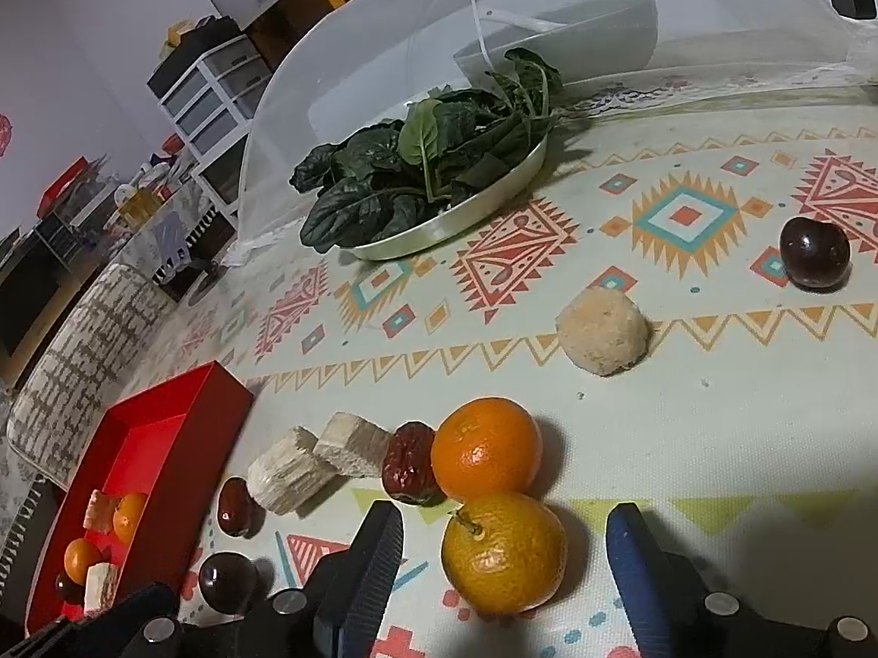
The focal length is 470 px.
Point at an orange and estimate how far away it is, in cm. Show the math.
Pixel: (490, 444)
Edge pixels: (431, 457), (541, 437)
Size in the image = sqrt((541 - 431)^2 + (457 - 437)^2) = 112 px
True size: about 3.4 cm
Distance from the camera = focal length * true size / size in the image = 470 * 3.4 / 112 = 14.3 cm
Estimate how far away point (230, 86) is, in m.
1.040
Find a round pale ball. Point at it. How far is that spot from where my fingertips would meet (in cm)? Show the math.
Where the fingertips would meet: at (506, 519), depth: about 12.9 cm
Round pale ball: at (604, 331), depth: about 15.1 cm
Ahead = object depth - fingertip depth = 15.1 - 12.9 = 2.2 cm
Right of the fingertips: about 3.3 cm
Down from the fingertips: about -5.6 cm
Distance = sqrt(ahead^2 + right^2 + down^2) = sqrt(2.2^2 + 3.3^2 + (-5.6)^2) = 6.9 cm
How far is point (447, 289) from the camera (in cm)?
24.1
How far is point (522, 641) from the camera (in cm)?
11.8
